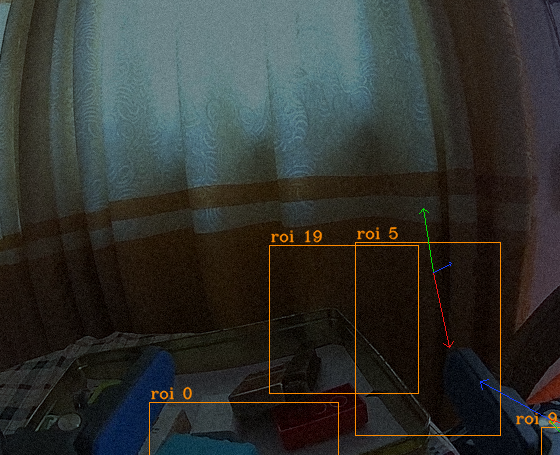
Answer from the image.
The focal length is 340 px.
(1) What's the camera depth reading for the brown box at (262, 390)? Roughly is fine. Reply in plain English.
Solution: About 223 mm.
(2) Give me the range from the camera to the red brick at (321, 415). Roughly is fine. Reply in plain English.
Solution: I'd say 212 mm.
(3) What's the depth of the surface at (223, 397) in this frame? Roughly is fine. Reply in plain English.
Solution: About 253 mm from the camera.
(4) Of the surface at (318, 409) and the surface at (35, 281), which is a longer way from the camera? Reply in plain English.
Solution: The surface at (35, 281) is deeper.
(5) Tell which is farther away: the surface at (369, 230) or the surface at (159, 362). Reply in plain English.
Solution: The more distant is the surface at (369, 230).
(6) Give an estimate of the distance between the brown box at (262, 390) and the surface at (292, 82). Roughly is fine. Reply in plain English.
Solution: Best guess: 389 mm.
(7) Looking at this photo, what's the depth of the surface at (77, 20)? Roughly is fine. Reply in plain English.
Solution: It's about 499 mm away.
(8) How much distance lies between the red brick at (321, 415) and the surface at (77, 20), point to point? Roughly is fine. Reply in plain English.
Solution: That's roughly 758 mm.
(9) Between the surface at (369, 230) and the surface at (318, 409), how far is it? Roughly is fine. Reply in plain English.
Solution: About 331 mm apart.
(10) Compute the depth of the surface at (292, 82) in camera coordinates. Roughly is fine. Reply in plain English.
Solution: Somewhere near 445 mm.
